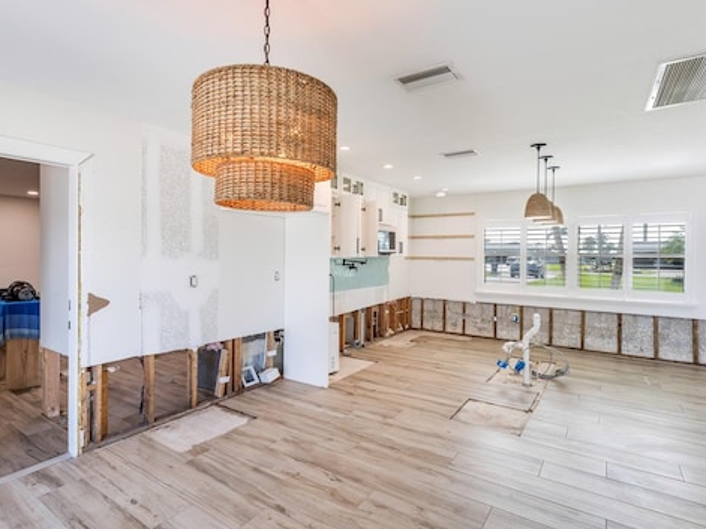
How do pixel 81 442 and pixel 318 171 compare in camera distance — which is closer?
pixel 318 171

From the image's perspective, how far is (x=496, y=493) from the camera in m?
2.73

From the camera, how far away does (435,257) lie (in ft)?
26.6

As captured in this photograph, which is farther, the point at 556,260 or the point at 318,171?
the point at 556,260

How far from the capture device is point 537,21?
1935 mm

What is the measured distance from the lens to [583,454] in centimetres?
333

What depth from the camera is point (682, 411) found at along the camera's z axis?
4.34 metres

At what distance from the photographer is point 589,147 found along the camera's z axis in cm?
429

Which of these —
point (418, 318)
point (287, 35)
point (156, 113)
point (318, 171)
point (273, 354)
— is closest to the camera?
point (318, 171)

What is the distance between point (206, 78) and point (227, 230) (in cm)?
294

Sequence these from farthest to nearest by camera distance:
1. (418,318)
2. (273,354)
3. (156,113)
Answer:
(418,318) → (273,354) → (156,113)

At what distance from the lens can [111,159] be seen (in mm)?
3092

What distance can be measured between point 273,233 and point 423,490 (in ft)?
10.2

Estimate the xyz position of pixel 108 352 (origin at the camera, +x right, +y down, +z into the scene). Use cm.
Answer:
(-203, 73, 314)

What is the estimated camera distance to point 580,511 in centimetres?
259

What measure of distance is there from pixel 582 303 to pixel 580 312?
0.17 meters

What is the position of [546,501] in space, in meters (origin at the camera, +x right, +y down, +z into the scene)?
(1.23, 1.52, 2.68)

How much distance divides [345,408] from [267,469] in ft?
4.32

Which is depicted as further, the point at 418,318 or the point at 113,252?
the point at 418,318

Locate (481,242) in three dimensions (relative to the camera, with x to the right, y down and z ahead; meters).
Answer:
(2.43, -0.45, 7.65)

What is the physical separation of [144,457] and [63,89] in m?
2.78

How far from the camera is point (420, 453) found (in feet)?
10.6

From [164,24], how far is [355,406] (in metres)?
3.64
